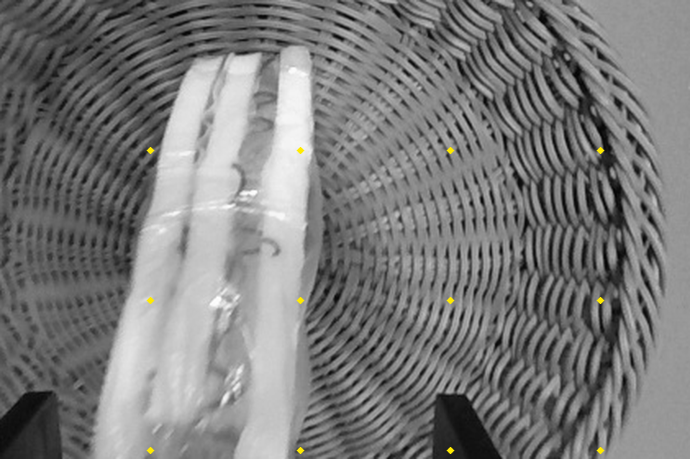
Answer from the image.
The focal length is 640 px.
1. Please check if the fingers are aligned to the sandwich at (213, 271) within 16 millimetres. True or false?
false
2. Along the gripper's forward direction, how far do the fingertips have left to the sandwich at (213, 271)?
about 19 millimetres
